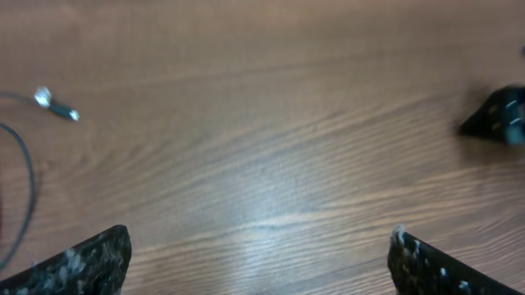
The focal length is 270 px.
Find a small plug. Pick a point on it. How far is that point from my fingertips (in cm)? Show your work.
Where the fingertips would meet: at (260, 242), depth ≈ 9.5 cm
Small plug: at (62, 110), depth ≈ 31.7 cm
Ahead = object depth - fingertip depth = 31.7 - 9.5 = 22.2 cm
Right of the fingertips ≈ -24.0 cm
Down from the fingertips ≈ -8.0 cm
Straight-line distance = √(ahead² + right² + down²) = √(22.2² + (-24.0)² + (-8.0)²) = 33.7 cm
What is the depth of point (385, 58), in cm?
42.5
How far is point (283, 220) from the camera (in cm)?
30.7
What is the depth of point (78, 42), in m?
0.369
